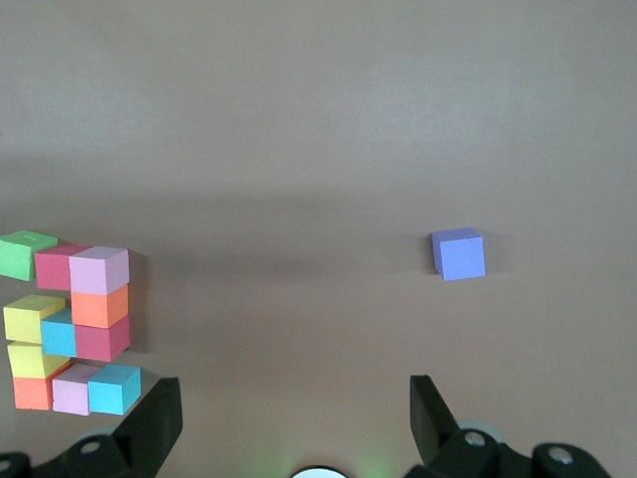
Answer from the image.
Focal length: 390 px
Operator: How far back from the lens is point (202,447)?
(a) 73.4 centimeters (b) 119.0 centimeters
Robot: a
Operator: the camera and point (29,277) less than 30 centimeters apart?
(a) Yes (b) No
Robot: b
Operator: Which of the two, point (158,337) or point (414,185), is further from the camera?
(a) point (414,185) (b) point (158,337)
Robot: b
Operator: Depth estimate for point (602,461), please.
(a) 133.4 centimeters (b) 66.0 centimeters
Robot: b
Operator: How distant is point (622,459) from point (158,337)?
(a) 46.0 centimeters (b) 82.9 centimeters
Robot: b
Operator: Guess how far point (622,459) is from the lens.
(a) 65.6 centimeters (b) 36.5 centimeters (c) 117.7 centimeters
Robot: a
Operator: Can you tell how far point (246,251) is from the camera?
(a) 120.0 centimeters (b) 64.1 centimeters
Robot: b
